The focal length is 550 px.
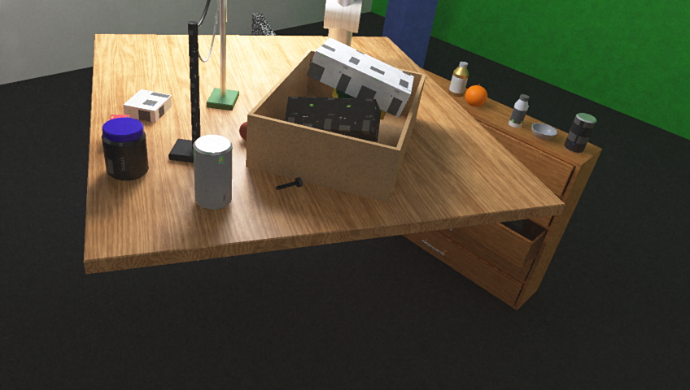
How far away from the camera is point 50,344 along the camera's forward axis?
1.772 meters

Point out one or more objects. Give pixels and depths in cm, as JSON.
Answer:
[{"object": "box", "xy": [361, 76], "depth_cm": 115.3}, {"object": "can", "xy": [212, 171], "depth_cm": 93.8}, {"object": "jar", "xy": [124, 149], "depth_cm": 98.2}]

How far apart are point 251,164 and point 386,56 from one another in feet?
2.635

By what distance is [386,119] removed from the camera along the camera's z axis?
1.368 m

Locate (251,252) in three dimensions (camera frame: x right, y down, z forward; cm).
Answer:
(-16.3, 9.9, 94.7)

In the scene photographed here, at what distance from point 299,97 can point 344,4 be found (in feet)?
1.535

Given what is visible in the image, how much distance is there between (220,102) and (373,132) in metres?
0.411

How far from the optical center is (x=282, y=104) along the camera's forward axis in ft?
4.060

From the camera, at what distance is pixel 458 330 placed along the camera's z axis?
2049mm

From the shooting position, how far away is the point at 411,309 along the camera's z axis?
2103mm

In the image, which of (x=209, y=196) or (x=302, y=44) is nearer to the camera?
(x=209, y=196)

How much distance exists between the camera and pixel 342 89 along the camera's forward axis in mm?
1171

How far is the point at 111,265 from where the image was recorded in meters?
0.867

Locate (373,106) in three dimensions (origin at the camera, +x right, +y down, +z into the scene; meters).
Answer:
(0.059, -0.181, 1.111)

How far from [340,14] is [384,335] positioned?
1.127 m

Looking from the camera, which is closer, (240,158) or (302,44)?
(240,158)

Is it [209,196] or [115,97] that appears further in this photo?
[115,97]

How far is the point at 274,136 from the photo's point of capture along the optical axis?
1060 millimetres
